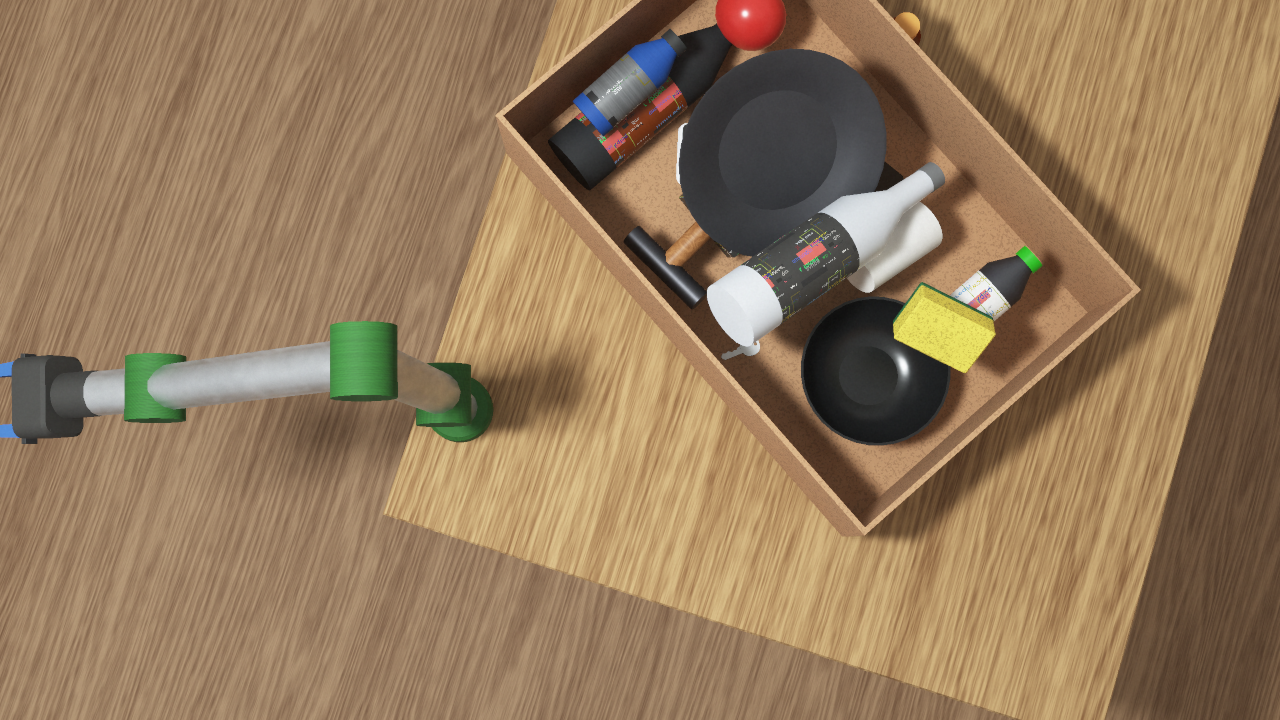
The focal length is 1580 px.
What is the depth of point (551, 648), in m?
2.65
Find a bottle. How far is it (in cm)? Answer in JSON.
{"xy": [629, 82], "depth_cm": 175.0}
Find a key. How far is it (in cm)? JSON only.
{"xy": [743, 350], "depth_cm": 184.9}
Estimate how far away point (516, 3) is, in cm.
278.5
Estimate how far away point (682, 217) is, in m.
1.87
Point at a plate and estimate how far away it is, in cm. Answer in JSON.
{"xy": [779, 146], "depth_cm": 171.7}
